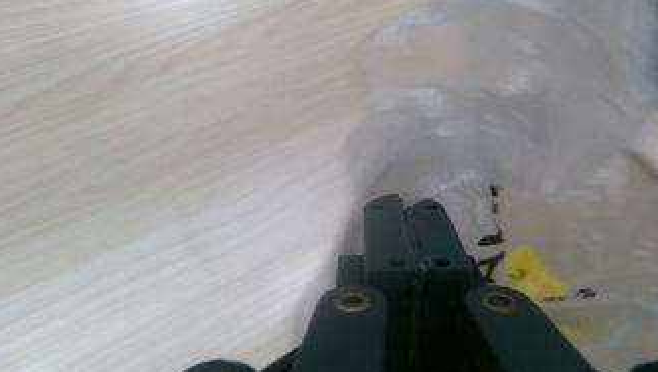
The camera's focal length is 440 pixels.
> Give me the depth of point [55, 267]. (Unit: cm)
25.6 cm
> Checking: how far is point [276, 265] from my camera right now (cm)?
28.5 cm
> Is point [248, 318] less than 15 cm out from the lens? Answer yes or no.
No
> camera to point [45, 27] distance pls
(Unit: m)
0.316 m
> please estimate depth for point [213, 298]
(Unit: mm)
268 mm
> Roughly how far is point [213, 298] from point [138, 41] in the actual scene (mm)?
194 mm
